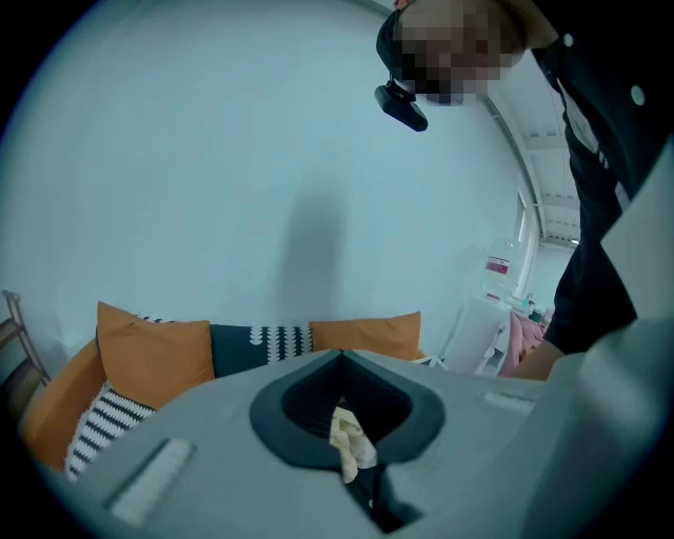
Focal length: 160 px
### Estimate depth: the spot at pixel column 471, row 246.
951 millimetres or so.

### How far is the spot at pixel column 218, row 323 to the spot at pixel column 471, row 246?
Just about 1541 millimetres.

### please estimate depth for the spot at pixel column 203, row 162
About 370 millimetres from the camera.

